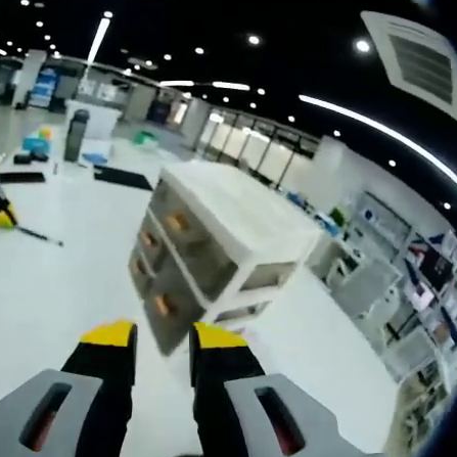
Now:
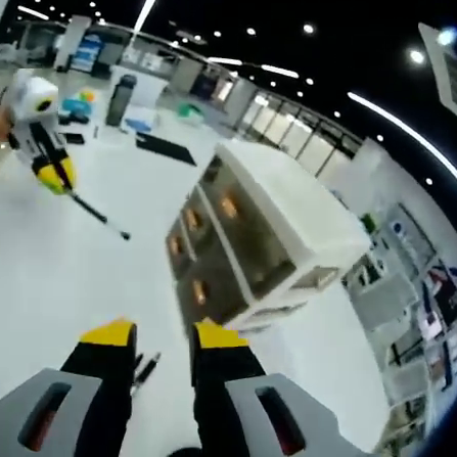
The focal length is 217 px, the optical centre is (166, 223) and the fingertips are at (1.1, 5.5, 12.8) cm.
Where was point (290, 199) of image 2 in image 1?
[228, 207]
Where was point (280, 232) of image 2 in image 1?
[219, 238]
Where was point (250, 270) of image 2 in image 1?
[201, 277]
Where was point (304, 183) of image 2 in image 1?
[243, 189]
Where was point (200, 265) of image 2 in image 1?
[160, 280]
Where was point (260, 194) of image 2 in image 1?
[198, 207]
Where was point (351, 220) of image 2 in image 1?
[301, 215]
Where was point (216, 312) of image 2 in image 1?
[180, 319]
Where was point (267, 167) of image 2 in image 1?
[208, 181]
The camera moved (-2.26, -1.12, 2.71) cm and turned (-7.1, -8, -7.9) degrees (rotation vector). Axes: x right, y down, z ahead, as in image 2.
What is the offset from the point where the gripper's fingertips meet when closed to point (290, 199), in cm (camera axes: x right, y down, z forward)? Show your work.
Same point in image 1: (228, 207)
Lens distortion: too large to triangulate
Depth by eye ≈ 20.7 cm
Right of the camera ≈ 13.5 cm
Down from the camera ≈ -2.6 cm
From the fingertips = (right, down, depth) − fingertips = (13.5, -2.6, 20.7) − (1.1, 5.5, 12.8) = (12.4, -8.1, 7.9) cm
If I closed now, would that point be between the fingertips? no
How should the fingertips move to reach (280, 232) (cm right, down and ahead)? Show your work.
Same point in image 1: (219, 238)
Lens distortion: too large to triangulate
Depth by eye ≈ 18.6 cm
Right of the camera ≈ 10.8 cm
Down from the camera ≈ 0.8 cm
From the fingertips = (right, down, depth) − fingertips = (10.8, 0.8, 18.6) − (1.1, 5.5, 12.8) = (9.7, -4.7, 5.8) cm
If I closed now, would that point be between the fingertips? no
